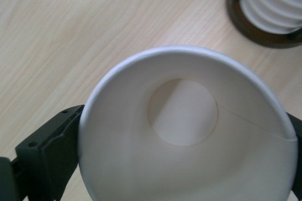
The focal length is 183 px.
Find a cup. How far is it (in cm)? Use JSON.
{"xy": [183, 126], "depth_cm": 12.9}
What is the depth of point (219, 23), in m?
0.19
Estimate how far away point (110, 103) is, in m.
0.08
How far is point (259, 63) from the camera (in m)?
0.19
